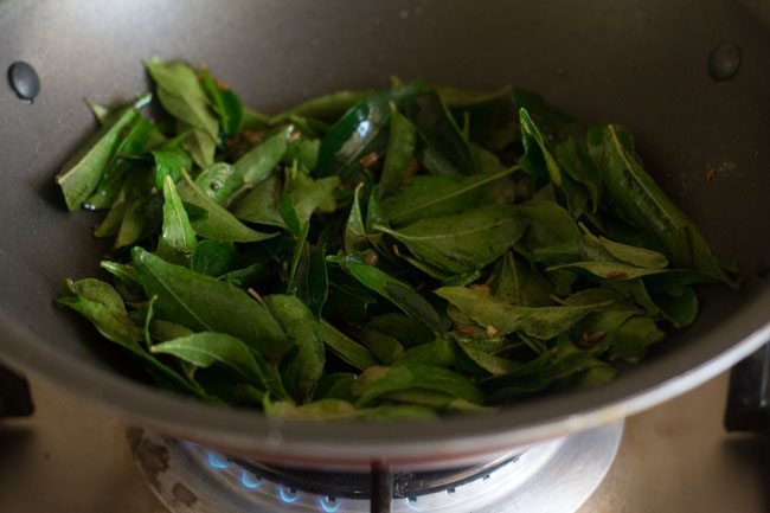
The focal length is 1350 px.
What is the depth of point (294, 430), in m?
0.264
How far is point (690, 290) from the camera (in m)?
0.338
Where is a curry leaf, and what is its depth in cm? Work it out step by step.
Pixel: (515, 314)
Edge pixels: (436, 293), (609, 303)
Apparent size = √((609 - 436)² + (303 - 293)²) = 173 px
True size ≈ 4.4 cm
Depth = focal length · true size / apparent size = 1350 · 4.4 / 173 = 34.3 cm
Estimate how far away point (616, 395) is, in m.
0.271
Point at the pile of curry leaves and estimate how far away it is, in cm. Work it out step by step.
Pixel: (378, 249)
Edge pixels: (70, 206), (733, 273)
Apparent size = √((733 - 70)² + (273 - 206)²) = 666 px
True size ≈ 17.7 cm
Depth = focal length · true size / apparent size = 1350 · 17.7 / 666 = 35.9 cm
